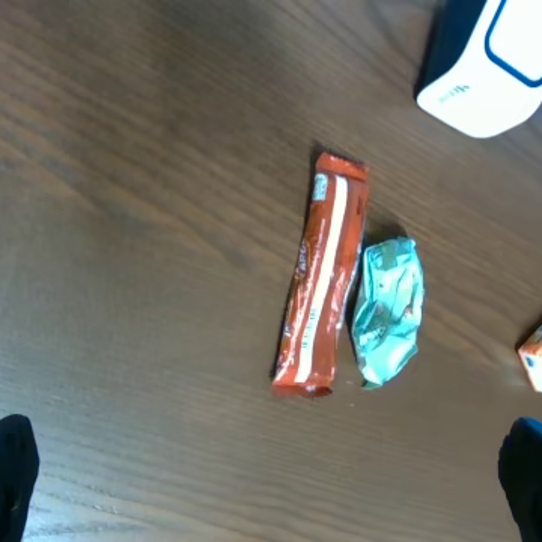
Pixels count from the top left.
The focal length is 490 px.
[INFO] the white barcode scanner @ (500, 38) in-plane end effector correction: 171mm right and 70mm up.
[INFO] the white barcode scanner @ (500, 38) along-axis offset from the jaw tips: 323mm.
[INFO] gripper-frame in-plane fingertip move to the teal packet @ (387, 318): 90mm right and 117mm down.
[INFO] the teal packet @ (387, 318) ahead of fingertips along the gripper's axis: 238mm.
